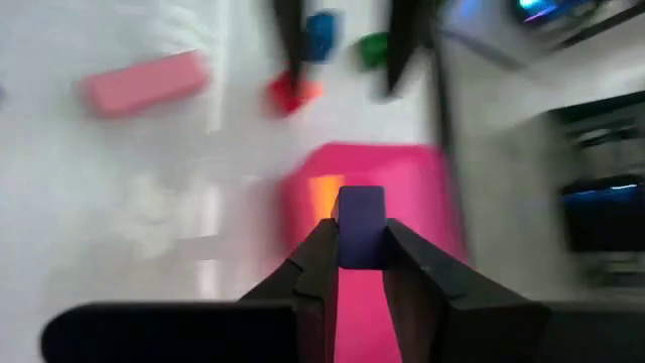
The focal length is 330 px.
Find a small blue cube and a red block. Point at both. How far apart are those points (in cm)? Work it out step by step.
Small blue cube: pixel (320, 26), depth ≈ 30.1 cm
Red block: pixel (144, 85), depth ≈ 21.2 cm
Difference in the image plane ≈ 14.0 cm
Depth difference = 30.1 − 21.2 = 8.9 cm
Distance = √(difference in the image plane² + depth difference²) = √(14.0² + 8.9²) = 16.6 cm
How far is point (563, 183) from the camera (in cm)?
233.9
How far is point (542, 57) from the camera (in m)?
2.603
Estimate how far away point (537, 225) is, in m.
2.041
